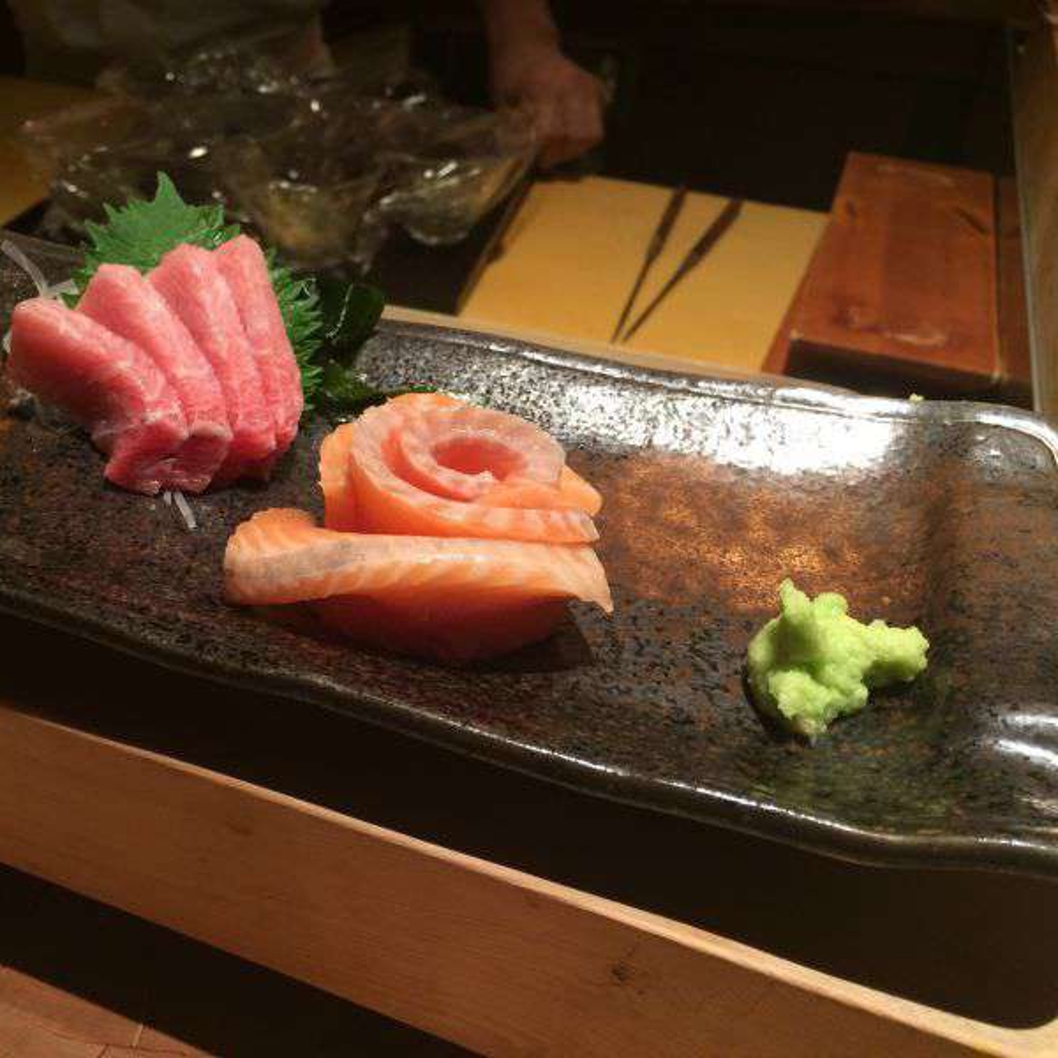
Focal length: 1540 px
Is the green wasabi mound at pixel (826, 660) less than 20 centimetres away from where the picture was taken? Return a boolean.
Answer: False
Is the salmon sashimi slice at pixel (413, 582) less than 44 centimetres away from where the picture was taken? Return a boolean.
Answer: True
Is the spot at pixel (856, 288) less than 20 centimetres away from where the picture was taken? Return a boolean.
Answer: False
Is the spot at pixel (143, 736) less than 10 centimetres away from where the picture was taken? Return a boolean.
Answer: False
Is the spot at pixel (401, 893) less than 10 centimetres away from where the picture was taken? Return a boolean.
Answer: False
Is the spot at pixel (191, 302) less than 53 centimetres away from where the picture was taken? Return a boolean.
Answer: True
